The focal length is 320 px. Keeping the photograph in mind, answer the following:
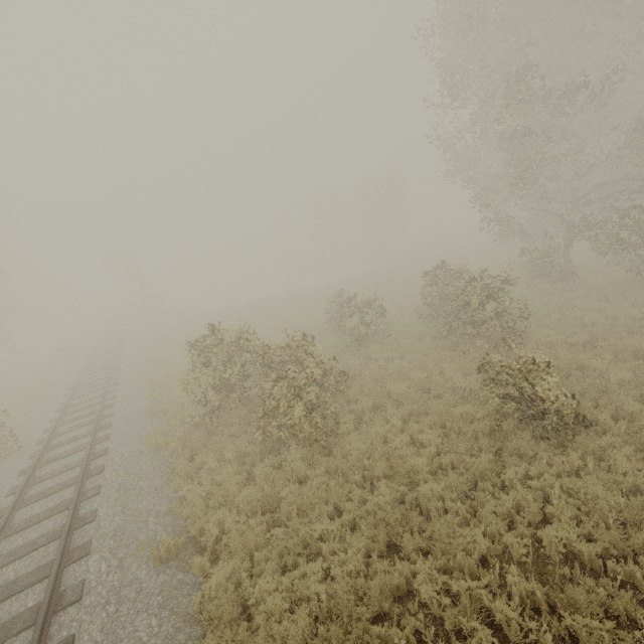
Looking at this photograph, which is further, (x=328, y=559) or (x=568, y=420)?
(x=568, y=420)

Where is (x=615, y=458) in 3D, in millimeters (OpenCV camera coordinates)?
(5782, 2688, 6348)

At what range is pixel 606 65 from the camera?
49.4 feet

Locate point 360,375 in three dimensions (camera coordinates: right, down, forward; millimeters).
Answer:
(1525, 2119, 12672)

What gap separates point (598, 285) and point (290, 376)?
55.3 feet

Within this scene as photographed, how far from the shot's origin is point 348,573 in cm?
559

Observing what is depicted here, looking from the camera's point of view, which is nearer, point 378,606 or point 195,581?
point 378,606

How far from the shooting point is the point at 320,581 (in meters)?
5.66

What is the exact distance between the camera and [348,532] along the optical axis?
6598 millimetres

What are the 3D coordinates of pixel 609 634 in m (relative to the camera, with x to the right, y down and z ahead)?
(3.67, 3.99, 4.11)

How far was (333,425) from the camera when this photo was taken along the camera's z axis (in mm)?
9805

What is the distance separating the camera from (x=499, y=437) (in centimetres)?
788

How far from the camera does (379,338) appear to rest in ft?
51.6

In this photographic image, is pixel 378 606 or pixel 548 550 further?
pixel 548 550

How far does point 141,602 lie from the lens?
18.3 feet

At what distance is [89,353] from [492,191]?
3055 cm

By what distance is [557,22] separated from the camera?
580 inches

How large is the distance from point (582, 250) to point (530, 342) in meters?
17.8

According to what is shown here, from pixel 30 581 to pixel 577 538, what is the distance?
9969mm

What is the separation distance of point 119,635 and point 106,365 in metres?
18.3

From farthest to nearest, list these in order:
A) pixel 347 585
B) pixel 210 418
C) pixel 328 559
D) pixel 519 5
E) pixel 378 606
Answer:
pixel 519 5, pixel 210 418, pixel 328 559, pixel 347 585, pixel 378 606

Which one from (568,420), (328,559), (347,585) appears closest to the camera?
(347,585)
